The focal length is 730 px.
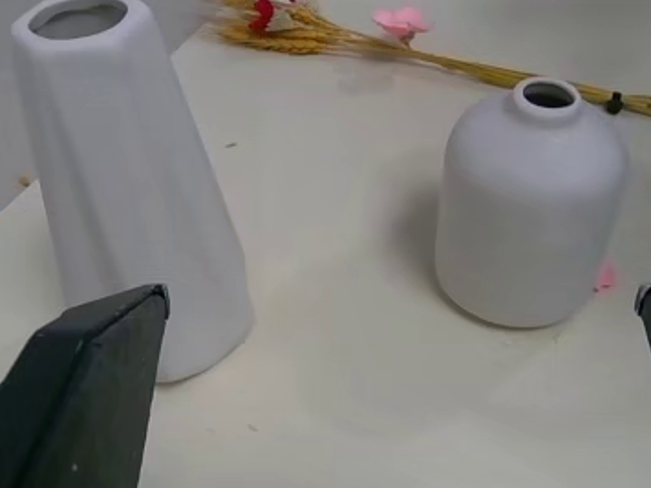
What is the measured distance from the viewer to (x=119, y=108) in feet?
0.730

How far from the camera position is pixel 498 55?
0.457 metres

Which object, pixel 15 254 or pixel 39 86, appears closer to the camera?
pixel 39 86

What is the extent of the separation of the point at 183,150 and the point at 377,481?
0.441 feet

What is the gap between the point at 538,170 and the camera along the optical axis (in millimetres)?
254

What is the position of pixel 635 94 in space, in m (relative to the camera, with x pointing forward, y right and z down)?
(0.418, 0.180, -0.087)

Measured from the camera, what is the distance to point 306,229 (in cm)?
35.1

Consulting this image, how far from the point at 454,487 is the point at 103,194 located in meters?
0.155

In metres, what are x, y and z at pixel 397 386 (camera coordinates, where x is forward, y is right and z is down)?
(0.283, 0.029, 0.056)

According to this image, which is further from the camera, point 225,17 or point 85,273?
point 225,17

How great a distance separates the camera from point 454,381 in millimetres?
282

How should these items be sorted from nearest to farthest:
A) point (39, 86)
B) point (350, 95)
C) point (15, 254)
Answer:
point (39, 86) → point (15, 254) → point (350, 95)

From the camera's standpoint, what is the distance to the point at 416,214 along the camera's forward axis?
1.161 ft

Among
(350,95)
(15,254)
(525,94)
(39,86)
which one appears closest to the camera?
(39,86)

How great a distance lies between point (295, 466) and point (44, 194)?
12.9cm

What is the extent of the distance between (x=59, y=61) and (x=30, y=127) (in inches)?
1.09

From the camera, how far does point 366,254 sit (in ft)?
1.103

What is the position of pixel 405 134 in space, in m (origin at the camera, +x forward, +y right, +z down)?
(0.403, 0.044, -0.061)

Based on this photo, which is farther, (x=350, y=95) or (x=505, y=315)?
(x=350, y=95)

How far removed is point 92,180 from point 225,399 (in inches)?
4.09

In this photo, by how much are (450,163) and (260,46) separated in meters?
0.243

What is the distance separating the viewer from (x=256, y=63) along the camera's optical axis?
1.527ft

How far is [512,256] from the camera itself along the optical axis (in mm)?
275
